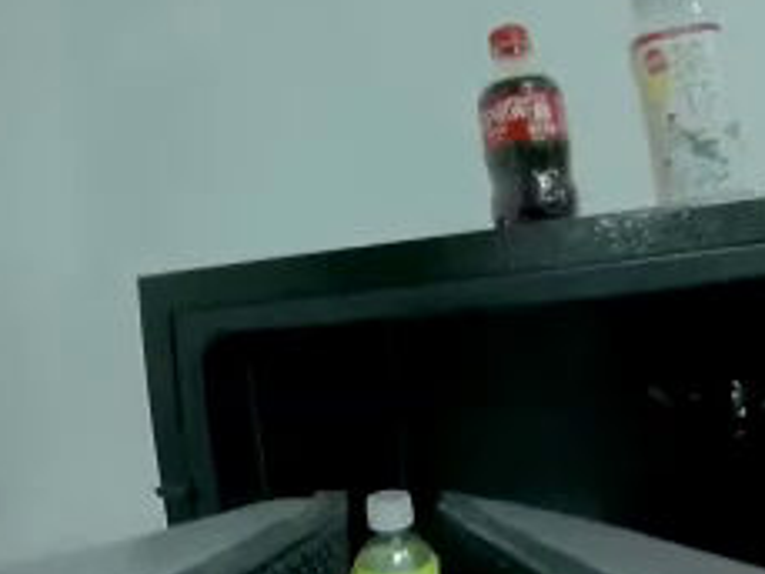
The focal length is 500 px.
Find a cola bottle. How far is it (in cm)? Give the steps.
Position in the image: (519, 115)
Endpoints: (481, 128), (564, 117)
Size in pixels = sqrt((564 - 481)**2 + (128 - 117)**2) = 84 px
Actual size ~ 5.6 cm
Depth = focal length * actual size / size in pixels = 500 * 5.6 / 84 = 33.3 cm
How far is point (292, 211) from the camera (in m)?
0.655
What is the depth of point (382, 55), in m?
0.647
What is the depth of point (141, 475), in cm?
66.1
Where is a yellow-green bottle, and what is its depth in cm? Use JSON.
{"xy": [399, 568], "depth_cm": 29.2}
